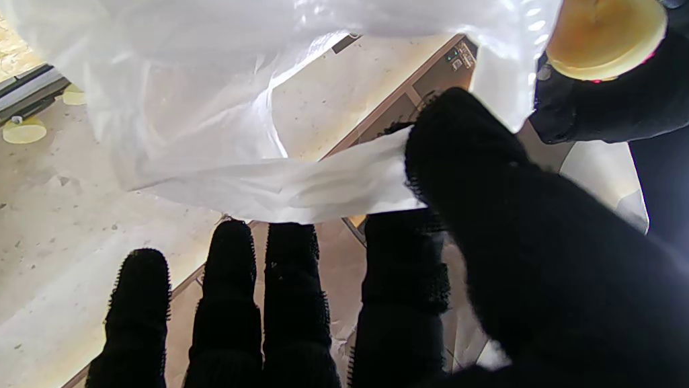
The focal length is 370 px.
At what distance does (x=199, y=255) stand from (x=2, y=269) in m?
0.22

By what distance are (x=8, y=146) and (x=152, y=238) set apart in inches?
8.17

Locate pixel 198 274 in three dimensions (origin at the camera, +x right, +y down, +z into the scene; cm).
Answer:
(-19.9, 11.0, 48.7)

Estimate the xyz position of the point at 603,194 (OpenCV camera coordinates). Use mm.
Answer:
(811, 1, 1230)

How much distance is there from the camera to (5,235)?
402mm

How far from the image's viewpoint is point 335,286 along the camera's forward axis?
22.84 inches

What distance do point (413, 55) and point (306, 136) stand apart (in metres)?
0.39

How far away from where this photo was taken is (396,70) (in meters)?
0.80

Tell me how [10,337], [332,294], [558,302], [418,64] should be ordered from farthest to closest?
1. [418,64]
2. [332,294]
3. [10,337]
4. [558,302]

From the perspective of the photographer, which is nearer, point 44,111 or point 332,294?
point 44,111

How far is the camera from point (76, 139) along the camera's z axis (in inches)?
17.66

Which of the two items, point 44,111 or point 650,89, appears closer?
point 650,89

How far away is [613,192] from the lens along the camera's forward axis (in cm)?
125.5

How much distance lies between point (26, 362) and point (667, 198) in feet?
11.57

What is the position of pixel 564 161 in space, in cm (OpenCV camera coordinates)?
(64.6, -9.7, 114.2)

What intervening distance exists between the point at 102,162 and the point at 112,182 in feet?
0.10

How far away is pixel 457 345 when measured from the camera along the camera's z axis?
2.226ft

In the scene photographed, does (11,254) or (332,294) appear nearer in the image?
(11,254)

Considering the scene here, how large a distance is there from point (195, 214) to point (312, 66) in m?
0.34

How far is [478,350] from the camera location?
2.305 ft

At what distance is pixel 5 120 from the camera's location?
1.357 ft

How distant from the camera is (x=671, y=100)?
0.21 m

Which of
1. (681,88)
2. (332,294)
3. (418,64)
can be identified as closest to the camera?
(681,88)
